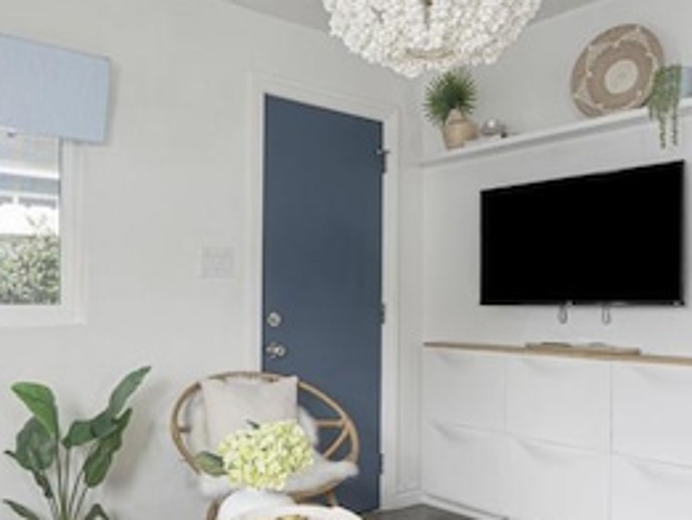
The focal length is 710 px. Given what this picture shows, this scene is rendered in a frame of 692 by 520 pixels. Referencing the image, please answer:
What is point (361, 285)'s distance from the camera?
3886 mm

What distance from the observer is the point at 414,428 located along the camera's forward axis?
407 cm

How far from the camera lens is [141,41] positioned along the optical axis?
3.17 metres

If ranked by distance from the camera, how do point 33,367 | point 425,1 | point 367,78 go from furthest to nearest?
point 367,78
point 33,367
point 425,1

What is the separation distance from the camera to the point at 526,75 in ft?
12.6

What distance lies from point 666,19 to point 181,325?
2567mm

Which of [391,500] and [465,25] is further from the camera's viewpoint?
[391,500]

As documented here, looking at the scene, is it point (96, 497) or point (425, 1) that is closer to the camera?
point (425, 1)

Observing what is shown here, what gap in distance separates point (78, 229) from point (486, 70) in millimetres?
2366

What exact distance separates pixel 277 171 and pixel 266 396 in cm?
113

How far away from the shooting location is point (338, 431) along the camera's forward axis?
371 centimetres

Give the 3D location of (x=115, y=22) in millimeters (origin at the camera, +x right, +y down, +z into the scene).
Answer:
(-1002, -1014, 3095)

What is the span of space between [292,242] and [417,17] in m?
1.96

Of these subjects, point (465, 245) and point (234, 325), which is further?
point (465, 245)

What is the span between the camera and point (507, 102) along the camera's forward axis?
392 centimetres

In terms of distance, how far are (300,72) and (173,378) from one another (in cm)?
168

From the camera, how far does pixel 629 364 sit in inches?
122

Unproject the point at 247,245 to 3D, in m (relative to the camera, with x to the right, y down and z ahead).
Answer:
(-0.48, -0.06, 3.44)

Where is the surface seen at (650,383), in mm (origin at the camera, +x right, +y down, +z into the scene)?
(1283, 530, 3043)

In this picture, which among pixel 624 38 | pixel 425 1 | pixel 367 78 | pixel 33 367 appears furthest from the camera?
pixel 367 78

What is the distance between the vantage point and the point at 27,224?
2.88 metres

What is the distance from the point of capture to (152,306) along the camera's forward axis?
10.3 ft

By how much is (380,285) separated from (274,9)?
1.53m
